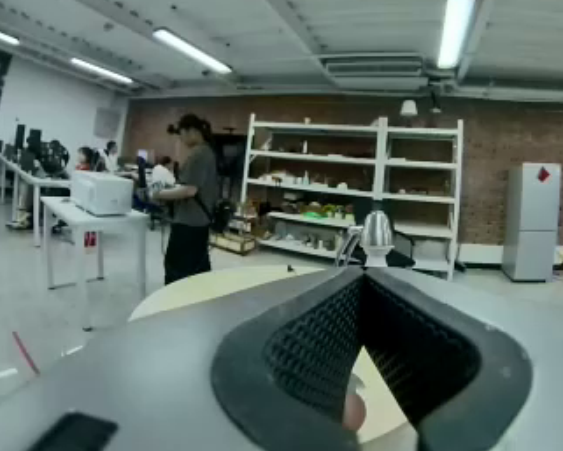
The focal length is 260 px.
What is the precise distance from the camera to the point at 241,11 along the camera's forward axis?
2.271 m

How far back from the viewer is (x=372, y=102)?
3.438 m

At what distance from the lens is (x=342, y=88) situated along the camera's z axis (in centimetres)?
355.2

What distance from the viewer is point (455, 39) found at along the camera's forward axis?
1.493m

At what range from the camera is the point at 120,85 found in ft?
15.757

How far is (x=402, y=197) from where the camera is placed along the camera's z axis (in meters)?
2.924

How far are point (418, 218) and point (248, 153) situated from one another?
8.440 feet

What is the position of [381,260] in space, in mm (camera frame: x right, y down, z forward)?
(161, 64, 431)

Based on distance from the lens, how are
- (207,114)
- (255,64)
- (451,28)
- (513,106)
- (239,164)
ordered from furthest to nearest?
1. (207,114)
2. (239,164)
3. (255,64)
4. (513,106)
5. (451,28)

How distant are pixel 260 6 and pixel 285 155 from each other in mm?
1916

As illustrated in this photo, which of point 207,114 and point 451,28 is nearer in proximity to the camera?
point 451,28

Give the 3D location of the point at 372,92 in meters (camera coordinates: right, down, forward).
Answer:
(1.292, -1.934, 3.384)

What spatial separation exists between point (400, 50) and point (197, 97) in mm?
4037

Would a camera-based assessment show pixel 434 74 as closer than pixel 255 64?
Yes

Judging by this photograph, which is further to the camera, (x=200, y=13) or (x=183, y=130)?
(x=200, y=13)

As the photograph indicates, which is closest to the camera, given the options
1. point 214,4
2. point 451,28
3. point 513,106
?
point 451,28

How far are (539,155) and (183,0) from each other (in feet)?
16.084

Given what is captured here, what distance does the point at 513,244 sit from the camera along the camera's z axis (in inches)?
102.84

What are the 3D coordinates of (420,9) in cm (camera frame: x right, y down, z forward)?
(119.0, -193.4, 163.8)

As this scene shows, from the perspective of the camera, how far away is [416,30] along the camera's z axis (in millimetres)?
2001

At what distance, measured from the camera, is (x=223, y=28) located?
2.717m

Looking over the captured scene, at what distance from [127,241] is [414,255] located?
3855 millimetres

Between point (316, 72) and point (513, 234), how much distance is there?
372.4 centimetres
